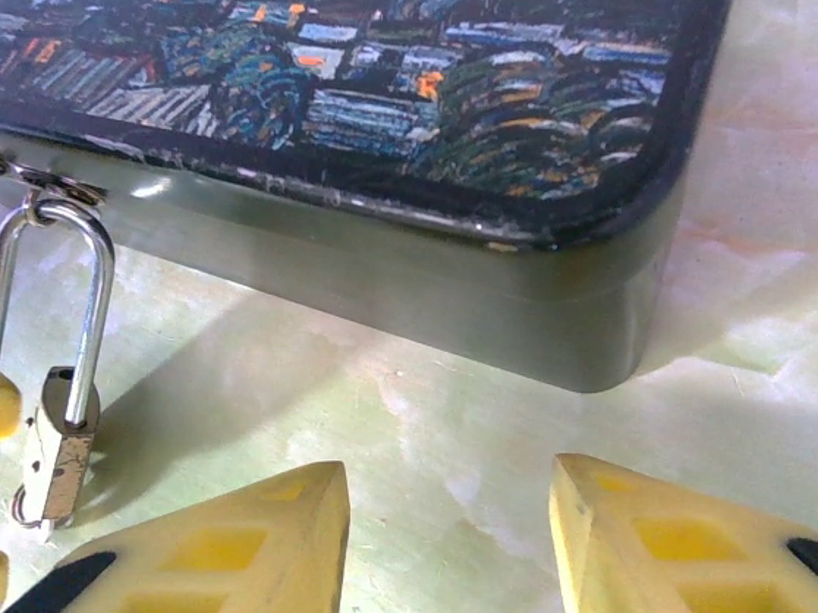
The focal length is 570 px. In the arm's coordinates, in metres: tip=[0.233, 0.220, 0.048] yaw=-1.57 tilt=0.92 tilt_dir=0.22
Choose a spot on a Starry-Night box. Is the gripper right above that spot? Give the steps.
Starry-Night box: pixel (406, 41)
Where the gripper would land: (498, 499)
Offset right in the image ≈ 0.010 m (as if seen from straight overhead; perspective puts the point's pixel left of the landing spot)
Offset up in the image ≈ 0.051 m
Image right, in the arm's axes = (cos(yaw), sin(yaw)) = (cos(-1.57), sin(-1.57)) = (0.001, -1.000)
Image up, in the arm's axes = (-sin(yaw), cos(yaw)) = (1.000, 0.001)
Move = offset right · image right + offset up · image up = 0.010 · (0.001, -1.000) + 0.051 · (1.000, 0.001) = (0.051, -0.010) m
New position = tip + move = (0.233, 0.220) + (0.051, -0.010) = (0.284, 0.210) m
Distance to move = √(0.051² + (-0.010)²) = 0.052 m
Lined up (within 0.02 m)? 0.052 ≥ 0.02, so no
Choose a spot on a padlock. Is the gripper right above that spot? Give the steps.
Padlock: pixel (54, 445)
Where the gripper would land: (498, 499)
Offset right in the image ≈ -0.101 m
Offset up in the image ≈ 0.014 m
Image right, in the arm's axes = (cos(yaw), sin(yaw)) = (cos(-1.57), sin(-1.57)) = (0.001, -1.000)
Image up, in the arm's axes = (-sin(yaw), cos(yaw)) = (1.000, 0.001)
Move = offset right · image right + offset up · image up = -0.101 · (0.001, -1.000) + 0.014 · (1.000, 0.001) = (0.014, 0.101) m
New position = tip + move = (0.233, 0.220) + (0.014, 0.101) = (0.247, 0.321) m
Distance to move = √(0.014² + 0.101²) = 0.102 m
Lined up (within 0.02 m)? 0.102 ≥ 0.02, so no
